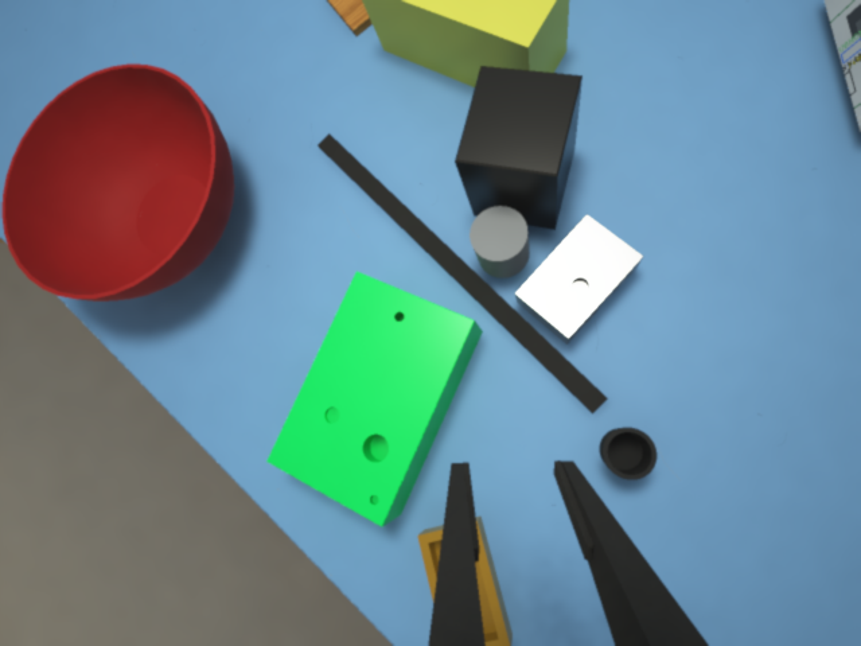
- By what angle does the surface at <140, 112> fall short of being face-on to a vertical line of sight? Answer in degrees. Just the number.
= 61
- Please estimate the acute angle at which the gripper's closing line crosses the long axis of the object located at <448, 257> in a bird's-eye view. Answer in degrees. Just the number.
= 48
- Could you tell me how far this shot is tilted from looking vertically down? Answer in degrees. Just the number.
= 16
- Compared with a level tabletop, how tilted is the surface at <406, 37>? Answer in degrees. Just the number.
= 90
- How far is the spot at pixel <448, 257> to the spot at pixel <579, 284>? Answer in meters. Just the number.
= 0.095
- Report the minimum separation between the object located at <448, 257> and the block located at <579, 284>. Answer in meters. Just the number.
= 0.005
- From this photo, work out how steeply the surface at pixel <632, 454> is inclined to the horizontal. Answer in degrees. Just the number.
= 1
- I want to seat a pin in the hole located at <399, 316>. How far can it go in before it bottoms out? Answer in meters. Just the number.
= 0.013
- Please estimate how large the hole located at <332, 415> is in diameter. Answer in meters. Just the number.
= 0.011
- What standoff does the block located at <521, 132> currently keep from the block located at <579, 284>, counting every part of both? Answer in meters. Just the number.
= 0.015
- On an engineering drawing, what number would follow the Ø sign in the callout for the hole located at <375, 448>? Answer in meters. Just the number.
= 0.017
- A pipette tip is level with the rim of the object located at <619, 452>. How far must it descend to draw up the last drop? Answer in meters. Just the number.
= 0.026
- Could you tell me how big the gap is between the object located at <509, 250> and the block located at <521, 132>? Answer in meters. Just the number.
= 0.005
